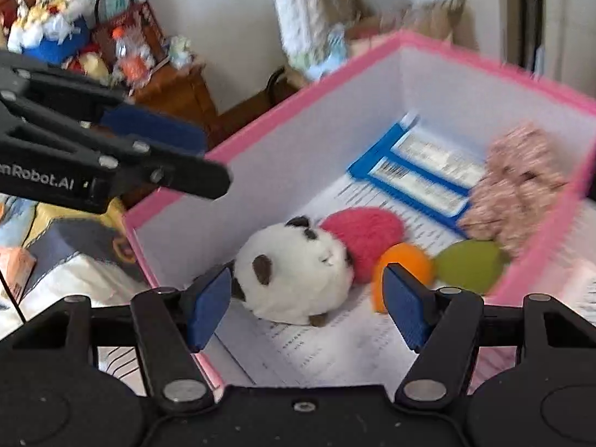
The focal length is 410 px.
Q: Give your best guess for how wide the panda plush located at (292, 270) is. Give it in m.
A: It measures about 0.07 meters.
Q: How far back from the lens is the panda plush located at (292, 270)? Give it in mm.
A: It's 251 millimeters away.
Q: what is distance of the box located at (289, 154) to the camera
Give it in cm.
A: It's roughly 33 centimeters from the lens.
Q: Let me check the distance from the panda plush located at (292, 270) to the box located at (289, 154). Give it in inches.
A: Roughly 4 inches in a straight line.
